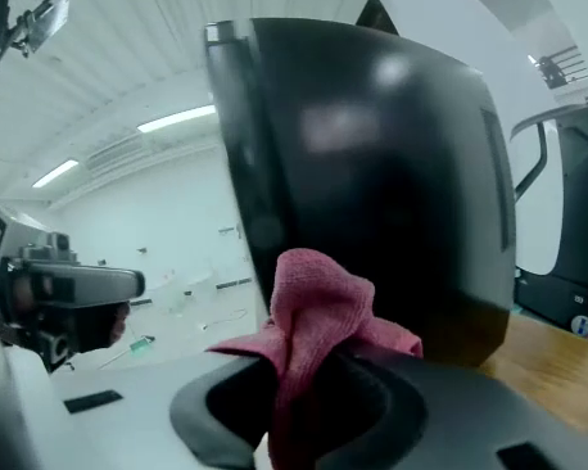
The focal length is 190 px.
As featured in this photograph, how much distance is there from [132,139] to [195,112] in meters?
1.478

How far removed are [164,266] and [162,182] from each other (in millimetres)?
1629

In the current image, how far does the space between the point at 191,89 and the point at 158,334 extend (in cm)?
319.5

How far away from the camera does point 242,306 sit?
8.793 ft

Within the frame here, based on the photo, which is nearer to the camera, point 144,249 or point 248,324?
point 248,324

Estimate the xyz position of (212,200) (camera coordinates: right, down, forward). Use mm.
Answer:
(-1533, -646, 3481)

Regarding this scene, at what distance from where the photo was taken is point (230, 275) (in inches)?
143.82

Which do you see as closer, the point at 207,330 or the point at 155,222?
the point at 207,330

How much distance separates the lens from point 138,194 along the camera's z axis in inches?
126.07

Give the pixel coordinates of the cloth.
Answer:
[308, 342]

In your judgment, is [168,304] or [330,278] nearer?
[330,278]

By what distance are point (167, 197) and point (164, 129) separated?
1252 mm

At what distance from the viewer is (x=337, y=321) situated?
0.301ft

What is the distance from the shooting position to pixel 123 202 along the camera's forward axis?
10.347 feet

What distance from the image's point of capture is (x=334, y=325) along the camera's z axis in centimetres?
9.1

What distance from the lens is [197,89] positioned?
198.6 centimetres

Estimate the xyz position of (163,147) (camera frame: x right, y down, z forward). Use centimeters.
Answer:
(-243.0, -165.7, 307.8)

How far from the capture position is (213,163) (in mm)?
3431
